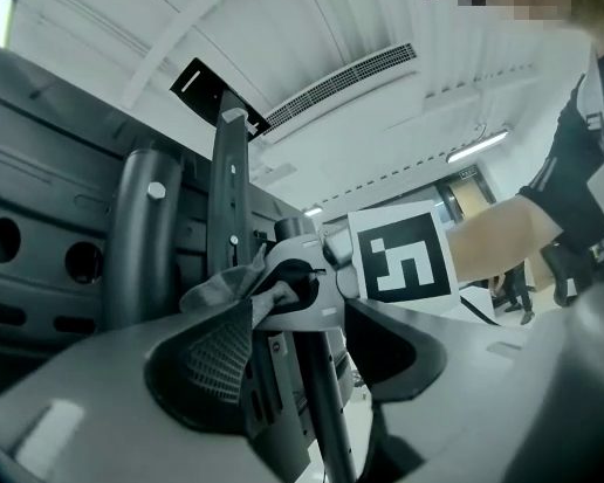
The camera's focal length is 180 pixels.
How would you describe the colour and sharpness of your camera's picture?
Muted, greenish tint and slightly soft
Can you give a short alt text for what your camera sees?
A gripper's view of a dark metal frame, a black-and-white square marker and a person's arm in a bright indoor room.
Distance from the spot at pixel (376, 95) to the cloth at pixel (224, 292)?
Close to 164 cm.
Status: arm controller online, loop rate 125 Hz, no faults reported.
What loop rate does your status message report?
125 Hz
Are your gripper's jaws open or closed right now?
Open, at least partly
